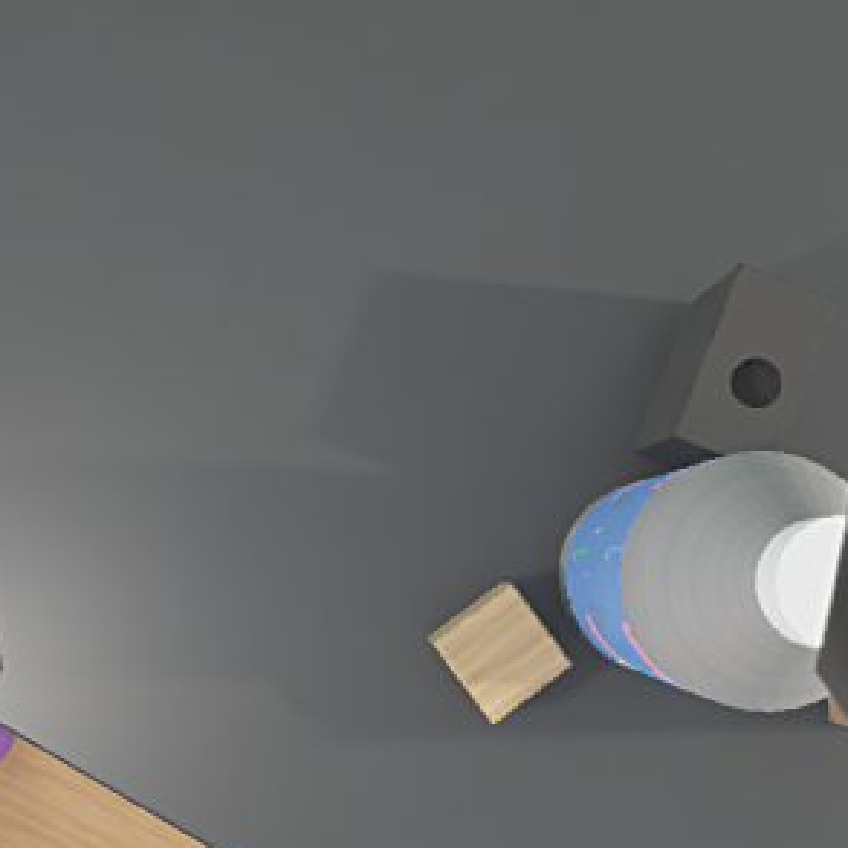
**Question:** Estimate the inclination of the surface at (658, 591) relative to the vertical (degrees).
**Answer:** 32 deg

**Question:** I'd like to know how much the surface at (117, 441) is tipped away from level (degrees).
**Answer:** 0 deg

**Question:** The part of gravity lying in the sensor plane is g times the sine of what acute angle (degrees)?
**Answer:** 7 deg

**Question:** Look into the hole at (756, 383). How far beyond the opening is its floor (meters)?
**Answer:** 0.01 m

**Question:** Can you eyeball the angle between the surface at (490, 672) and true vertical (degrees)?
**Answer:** 90 deg

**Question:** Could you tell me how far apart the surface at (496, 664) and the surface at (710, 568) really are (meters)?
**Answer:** 0.12 m

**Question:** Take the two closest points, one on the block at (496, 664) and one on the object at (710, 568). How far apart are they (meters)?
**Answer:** 0.01 m

